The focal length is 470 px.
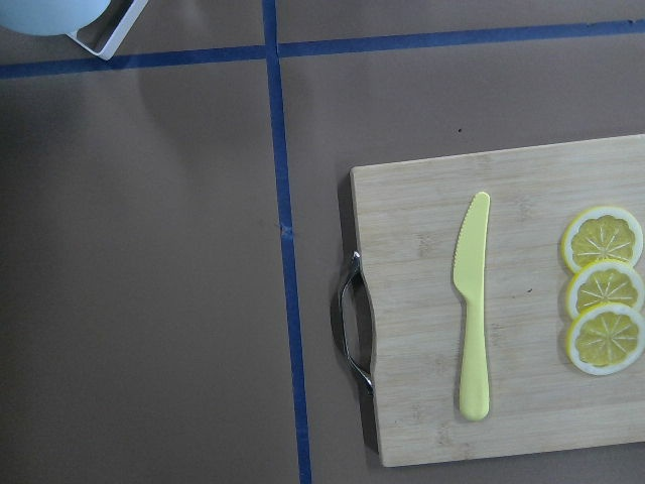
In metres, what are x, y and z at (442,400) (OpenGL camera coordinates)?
(0.093, -0.121, -0.364)

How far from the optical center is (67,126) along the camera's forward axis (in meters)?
0.35

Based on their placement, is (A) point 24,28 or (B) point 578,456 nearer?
(A) point 24,28

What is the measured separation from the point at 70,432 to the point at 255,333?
0.563ft

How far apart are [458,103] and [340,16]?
0.355 ft

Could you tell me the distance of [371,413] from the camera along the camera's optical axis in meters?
0.38

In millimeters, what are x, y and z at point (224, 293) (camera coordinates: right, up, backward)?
(-77, -38, -366)

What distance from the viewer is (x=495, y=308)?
1.169 feet

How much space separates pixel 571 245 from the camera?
34.9 cm

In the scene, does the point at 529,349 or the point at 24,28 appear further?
the point at 529,349

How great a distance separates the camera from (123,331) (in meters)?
0.37

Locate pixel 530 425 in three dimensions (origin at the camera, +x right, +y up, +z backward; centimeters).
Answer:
(16.3, -14.1, -36.7)

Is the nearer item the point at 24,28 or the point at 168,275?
the point at 24,28

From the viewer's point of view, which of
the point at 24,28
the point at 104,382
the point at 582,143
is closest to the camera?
the point at 24,28

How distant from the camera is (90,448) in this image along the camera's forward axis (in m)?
0.38

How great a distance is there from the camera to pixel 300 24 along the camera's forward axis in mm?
346

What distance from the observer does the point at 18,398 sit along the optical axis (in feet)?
1.23

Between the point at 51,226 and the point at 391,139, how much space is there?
268mm

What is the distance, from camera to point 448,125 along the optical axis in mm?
353

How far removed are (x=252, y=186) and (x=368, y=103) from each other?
10.7cm

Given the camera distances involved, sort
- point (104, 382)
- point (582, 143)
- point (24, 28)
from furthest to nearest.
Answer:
point (104, 382) → point (582, 143) → point (24, 28)

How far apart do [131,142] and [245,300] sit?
14.8 centimetres

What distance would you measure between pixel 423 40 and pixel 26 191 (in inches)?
12.63
